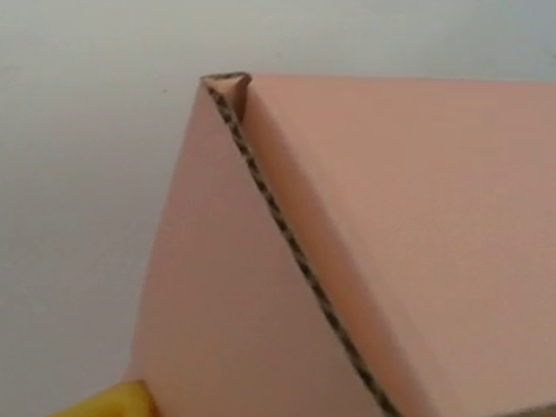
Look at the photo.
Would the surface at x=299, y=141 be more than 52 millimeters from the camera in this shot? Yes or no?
yes

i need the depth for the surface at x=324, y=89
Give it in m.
0.078 meters

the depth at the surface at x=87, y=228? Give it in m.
0.148 meters

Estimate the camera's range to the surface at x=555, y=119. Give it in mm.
92 millimeters

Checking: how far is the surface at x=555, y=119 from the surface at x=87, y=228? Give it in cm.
10.3 centimeters

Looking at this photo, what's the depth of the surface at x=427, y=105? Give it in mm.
83 millimeters

